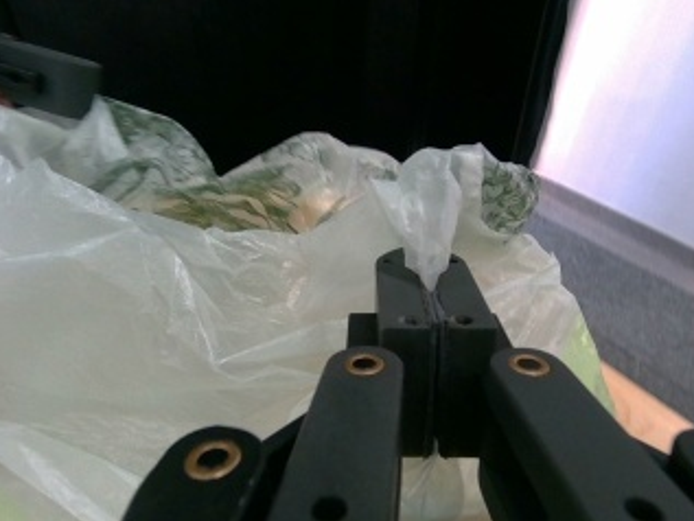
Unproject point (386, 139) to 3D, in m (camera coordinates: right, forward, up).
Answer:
(0.135, 1.597, 0.409)

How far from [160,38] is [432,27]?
2.435 ft

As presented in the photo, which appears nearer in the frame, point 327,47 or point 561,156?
point 327,47

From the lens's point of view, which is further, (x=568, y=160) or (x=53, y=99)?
(x=568, y=160)

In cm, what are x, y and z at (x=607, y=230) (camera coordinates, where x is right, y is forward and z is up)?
(98.4, 173.3, 11.2)

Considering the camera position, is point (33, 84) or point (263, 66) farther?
point (263, 66)

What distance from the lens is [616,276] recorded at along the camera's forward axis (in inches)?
59.94

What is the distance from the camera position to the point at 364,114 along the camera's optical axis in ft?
5.110

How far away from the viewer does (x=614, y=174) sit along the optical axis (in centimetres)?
167.0

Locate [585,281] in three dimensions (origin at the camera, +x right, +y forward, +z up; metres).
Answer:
(0.783, 1.511, -0.068)

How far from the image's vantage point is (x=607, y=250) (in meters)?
1.637

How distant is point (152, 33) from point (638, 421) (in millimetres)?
1159

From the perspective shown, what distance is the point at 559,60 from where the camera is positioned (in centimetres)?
165.5

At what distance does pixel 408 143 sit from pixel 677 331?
3.301ft

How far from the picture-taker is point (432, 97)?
4.873 feet

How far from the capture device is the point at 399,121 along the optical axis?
1553 mm

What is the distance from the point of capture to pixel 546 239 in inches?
66.72

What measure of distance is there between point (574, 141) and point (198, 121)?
53.10 inches

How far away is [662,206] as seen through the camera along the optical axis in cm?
157.0

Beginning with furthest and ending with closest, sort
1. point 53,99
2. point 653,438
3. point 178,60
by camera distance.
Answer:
point 178,60
point 653,438
point 53,99

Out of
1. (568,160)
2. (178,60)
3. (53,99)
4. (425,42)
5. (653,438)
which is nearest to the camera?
(53,99)

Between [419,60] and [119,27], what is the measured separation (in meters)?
0.812

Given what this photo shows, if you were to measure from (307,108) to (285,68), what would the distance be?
0.138m
